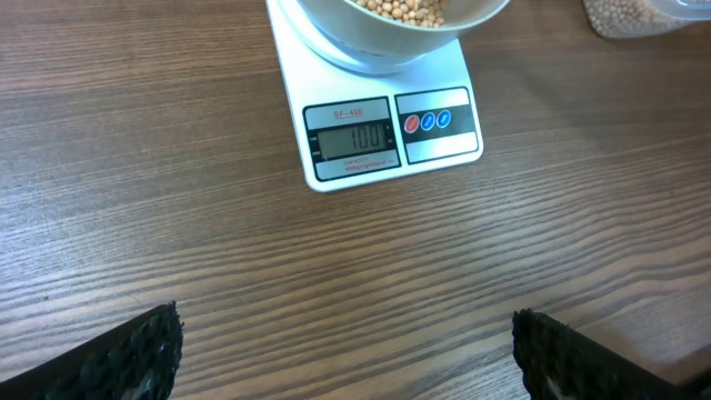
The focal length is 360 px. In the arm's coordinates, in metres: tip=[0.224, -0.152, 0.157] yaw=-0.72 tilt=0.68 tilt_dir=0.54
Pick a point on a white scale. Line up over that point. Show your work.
White scale: at (383, 110)
Going straight down, the gripper lands at: (297, 291)
Offset right in the image ≈ 0.058 m
Offset up in the image ≈ 0.135 m
Image right, in the arm's axes = (cos(yaw), sin(yaw)) = (cos(-0.72), sin(-0.72)) = (0.752, -0.659)
Image up, in the arm's axes = (-sin(yaw), cos(yaw)) = (0.659, 0.752)
Move = offset right × image right + offset up × image up = 0.058 × (0.752, -0.659) + 0.135 × (0.659, 0.752) = (0.133, 0.063) m
Target = tip + move = (0.224, -0.152) + (0.133, 0.063) = (0.357, -0.089) m
Length of the move = √(0.133² + 0.063²) = 0.147 m
Already lined up (within 0.02 m)? 0.147 ≥ 0.02, so no
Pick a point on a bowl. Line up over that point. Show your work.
Bowl: at (371, 33)
Going straight down, the gripper lands at: (297, 291)
Offset right in the image ≈ 0.029 m
Offset up in the image ≈ 0.150 m
Image right, in the arm's axes = (cos(yaw), sin(yaw)) = (cos(-0.72), sin(-0.72)) = (0.752, -0.659)
Image up, in the arm's axes = (-sin(yaw), cos(yaw)) = (0.659, 0.752)
Move = offset right × image right + offset up × image up = 0.029 × (0.752, -0.659) + 0.150 × (0.659, 0.752) = (0.121, 0.094) m
Target = tip + move = (0.224, -0.152) + (0.121, 0.094) = (0.345, -0.058) m
Length of the move = √(0.121² + 0.094²) = 0.153 m
Already lined up (within 0.02 m)? 0.153 ≥ 0.02, so no
